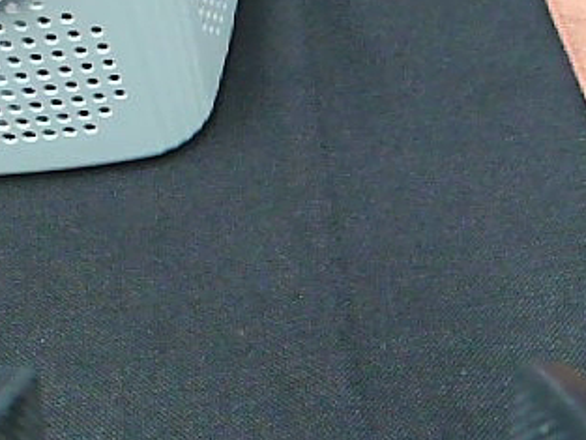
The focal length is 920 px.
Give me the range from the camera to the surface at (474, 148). Estimated at 45.9 cm.
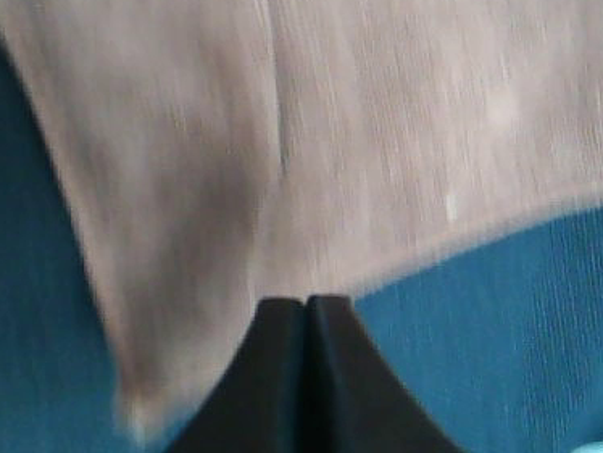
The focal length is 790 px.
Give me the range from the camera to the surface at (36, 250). Estimated at 13.1 cm.
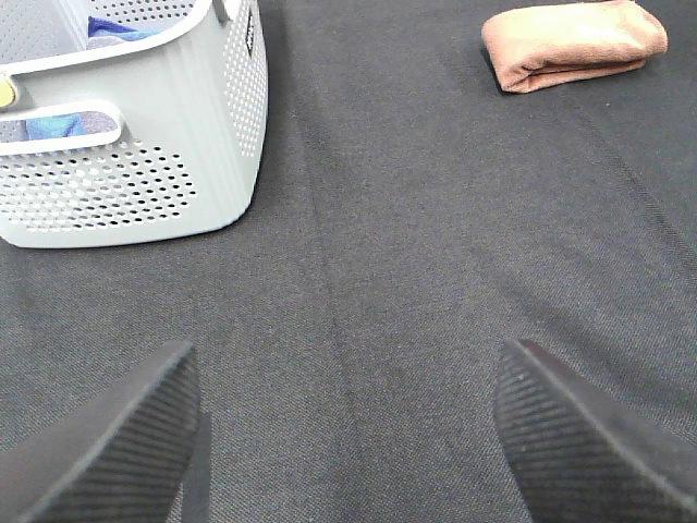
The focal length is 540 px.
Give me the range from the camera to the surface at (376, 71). Estimated at 60.7 cm.
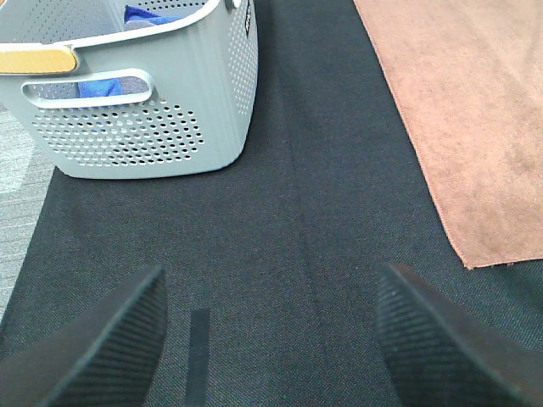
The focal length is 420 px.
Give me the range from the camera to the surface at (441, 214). Estimated at 40.4 cm.
